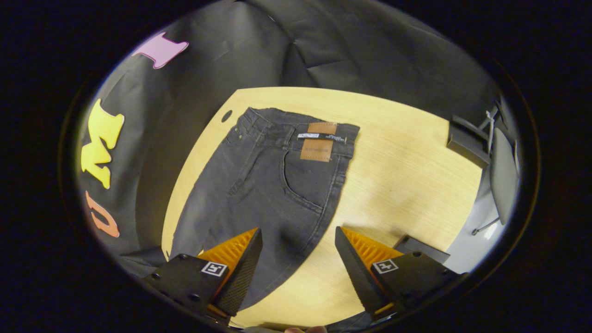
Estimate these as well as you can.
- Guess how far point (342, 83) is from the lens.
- Approx. 63.3 cm
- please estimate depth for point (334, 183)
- Approx. 19.2 cm
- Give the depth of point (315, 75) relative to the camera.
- Approx. 64.3 cm
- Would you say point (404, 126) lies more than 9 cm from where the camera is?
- Yes
